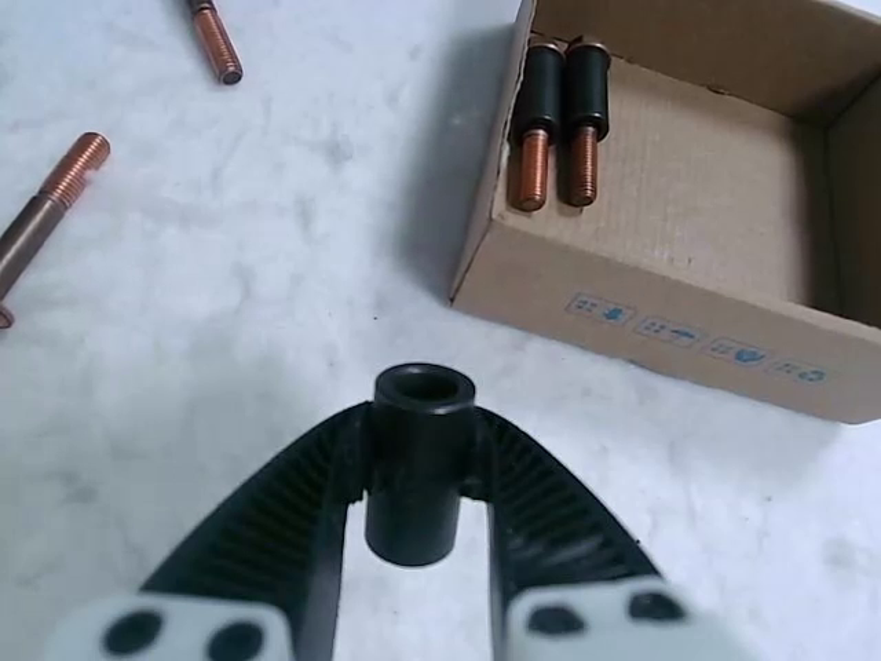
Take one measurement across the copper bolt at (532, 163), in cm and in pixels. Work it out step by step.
Actual size ≈ 3.1 cm
Edges: (531, 211), (534, 130)
Size in the image = √((534 − 531)² + (211 − 130)²) = 81 px
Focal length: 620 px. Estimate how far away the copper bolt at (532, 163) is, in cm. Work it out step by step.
Depth = focal length × actual size ÷ size in the image = 620 × 3.1 ÷ 81 = 23.7 cm
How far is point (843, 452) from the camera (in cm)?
21.6
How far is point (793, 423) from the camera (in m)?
0.217
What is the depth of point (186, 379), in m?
0.180
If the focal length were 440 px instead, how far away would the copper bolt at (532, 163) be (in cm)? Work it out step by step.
Depth = focal length × actual size ÷ size in the image = 440 × 3.1 ÷ 81 = 16.8 cm
